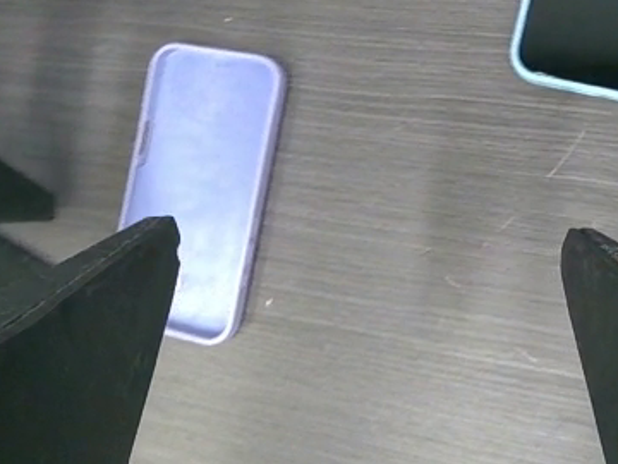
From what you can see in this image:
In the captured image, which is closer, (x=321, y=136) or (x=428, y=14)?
(x=428, y=14)

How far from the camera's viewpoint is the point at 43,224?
0.402 m

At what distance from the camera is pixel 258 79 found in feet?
1.149

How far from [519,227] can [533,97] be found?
0.062 metres

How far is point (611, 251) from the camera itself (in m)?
0.120

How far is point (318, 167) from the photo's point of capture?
0.344 m

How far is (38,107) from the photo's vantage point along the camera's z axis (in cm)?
40.2

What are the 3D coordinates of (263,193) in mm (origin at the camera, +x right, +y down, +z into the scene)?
(-23, -20, 353)

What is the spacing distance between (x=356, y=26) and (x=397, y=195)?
0.089 meters

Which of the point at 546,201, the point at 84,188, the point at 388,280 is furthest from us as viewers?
the point at 84,188

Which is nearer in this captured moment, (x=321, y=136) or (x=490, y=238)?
(x=490, y=238)

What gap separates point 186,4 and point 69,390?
0.302m

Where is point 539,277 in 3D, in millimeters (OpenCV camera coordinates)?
(107, 21, 307)

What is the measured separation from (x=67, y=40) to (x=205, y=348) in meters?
0.194

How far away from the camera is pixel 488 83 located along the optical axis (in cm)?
31.2

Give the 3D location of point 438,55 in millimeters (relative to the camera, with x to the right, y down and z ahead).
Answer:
(64, -86, 320)

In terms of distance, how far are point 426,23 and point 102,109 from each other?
189 millimetres

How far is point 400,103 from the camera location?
0.328 meters

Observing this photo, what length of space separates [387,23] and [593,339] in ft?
0.783

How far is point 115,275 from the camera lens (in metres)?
0.123

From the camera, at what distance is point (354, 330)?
1.113ft

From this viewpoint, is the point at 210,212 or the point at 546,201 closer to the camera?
the point at 546,201

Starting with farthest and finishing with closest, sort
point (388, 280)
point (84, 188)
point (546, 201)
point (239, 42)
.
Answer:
point (84, 188), point (239, 42), point (388, 280), point (546, 201)
